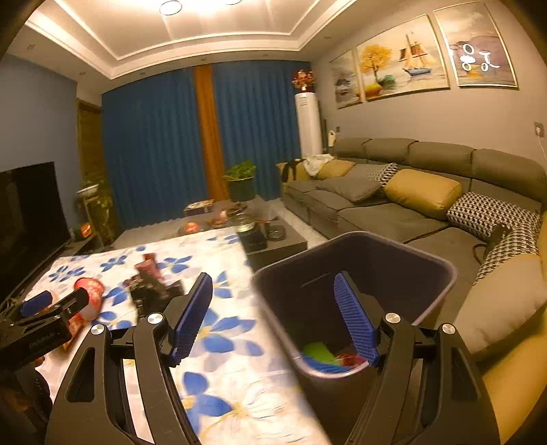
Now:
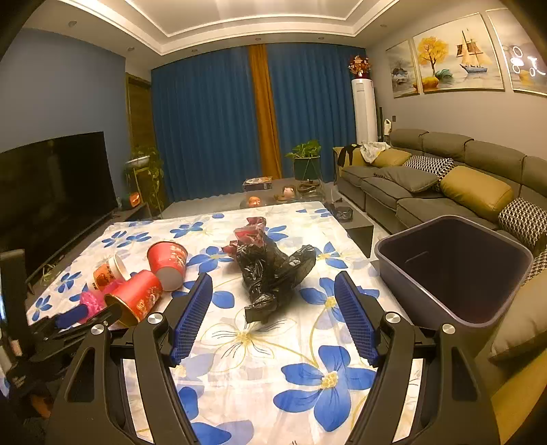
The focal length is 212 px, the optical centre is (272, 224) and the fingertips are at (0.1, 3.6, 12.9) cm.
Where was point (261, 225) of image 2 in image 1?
[150, 261]
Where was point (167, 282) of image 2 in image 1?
[86, 314]
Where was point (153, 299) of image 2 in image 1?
[75, 327]
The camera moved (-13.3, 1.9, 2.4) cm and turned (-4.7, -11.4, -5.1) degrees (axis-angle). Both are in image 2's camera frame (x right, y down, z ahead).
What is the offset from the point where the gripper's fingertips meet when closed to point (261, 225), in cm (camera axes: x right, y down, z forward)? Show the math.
Match in image 1: (150, 261)
Lens distortion: too large to triangulate
Depth by eye ~ 34.2 cm
Right of the camera = (x - centre x) * depth / focal length = (261 - 272) * 34.2 / 212 = -1.8 cm
Down from the camera = (y - centre y) * depth / focal length = (225 - 224) * 34.2 / 212 = 0.2 cm
Offset = (right, down, depth) - fingertips = (-1.8, 0.2, 34.2) - (0.1, 3.6, 12.9) = (-1.9, -3.4, 21.3) cm
If I closed now, would that point be between the fingertips? no
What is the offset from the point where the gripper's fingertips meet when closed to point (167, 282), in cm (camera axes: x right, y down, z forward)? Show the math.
Match in image 1: (86, 314)
Lens distortion: too large to triangulate
Depth by eye ~ 30.3 cm
Right of the camera ~ -17.0 cm
Down from the camera ~ 9.5 cm
Offset = (right, down, depth) - fingertips = (-17.0, 9.5, 30.3) - (0.1, 3.6, 12.9) = (-17.1, 5.9, 17.4) cm
If I closed now, would that point be between the fingertips? no
